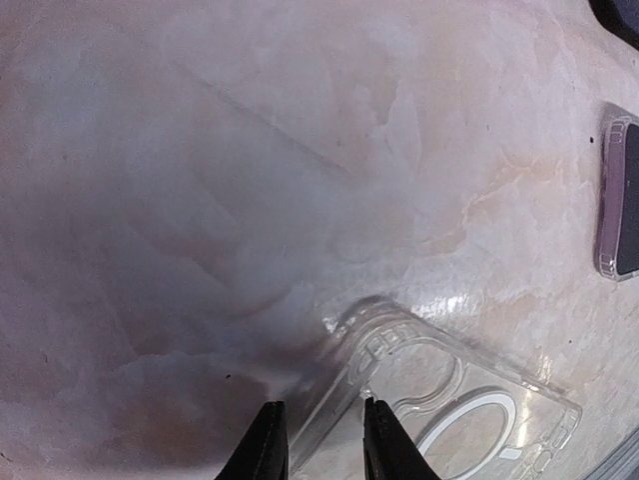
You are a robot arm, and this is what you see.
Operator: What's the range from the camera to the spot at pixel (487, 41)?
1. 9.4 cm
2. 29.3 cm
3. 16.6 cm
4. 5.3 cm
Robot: 1
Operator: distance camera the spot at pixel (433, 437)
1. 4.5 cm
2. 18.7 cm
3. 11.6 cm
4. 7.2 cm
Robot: 3
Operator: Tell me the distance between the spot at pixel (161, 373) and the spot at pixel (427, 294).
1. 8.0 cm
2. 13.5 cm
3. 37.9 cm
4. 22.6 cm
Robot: 1
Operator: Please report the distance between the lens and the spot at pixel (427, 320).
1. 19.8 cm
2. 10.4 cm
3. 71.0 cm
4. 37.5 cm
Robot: 2
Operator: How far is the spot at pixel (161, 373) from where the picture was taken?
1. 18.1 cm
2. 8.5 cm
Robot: 2
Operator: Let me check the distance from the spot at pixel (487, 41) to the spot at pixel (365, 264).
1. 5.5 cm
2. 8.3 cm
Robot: 2
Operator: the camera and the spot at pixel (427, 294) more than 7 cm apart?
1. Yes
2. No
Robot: 1
